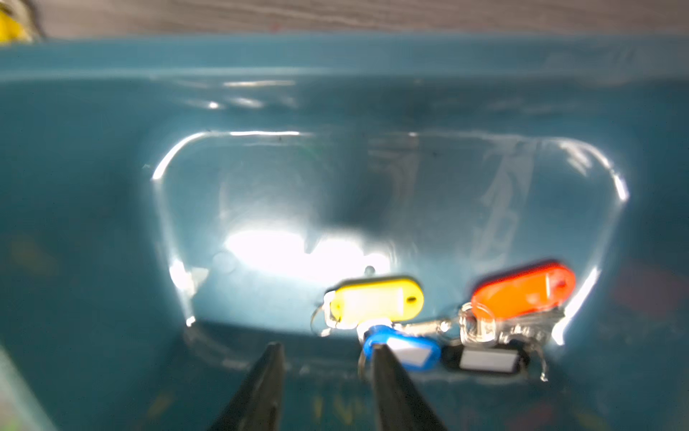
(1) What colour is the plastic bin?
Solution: Blue-green, or teal
(2) Compute the displacement from the fingertips to the spot near 521,291 in the end-effector frame. Use millimeters. No need to be exact. Use a full sentence.
Solution: For the tool tip to get to the spot near 521,291, move it 95 mm to the right, 0 mm up and 33 mm forward.
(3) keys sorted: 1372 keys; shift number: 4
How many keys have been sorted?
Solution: 1372 keys
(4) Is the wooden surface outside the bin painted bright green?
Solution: No, the wooden surface is a greyish brown.
(5) What is the distance that the fingertips are from the spot near 336,112 (millimeters)? No need to be exact. Tell me briefly.
Solution: Distance from the fingertips to the spot near 336,112: 91 mm.
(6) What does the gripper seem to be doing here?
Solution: It seems to be picking up or dropping off tagged keys in a plastic bin.
